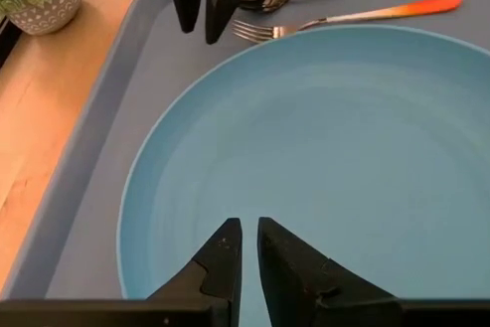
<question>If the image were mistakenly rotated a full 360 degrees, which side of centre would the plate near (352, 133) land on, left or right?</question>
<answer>right</answer>
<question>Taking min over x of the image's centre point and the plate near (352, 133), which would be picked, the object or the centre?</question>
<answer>the centre</answer>
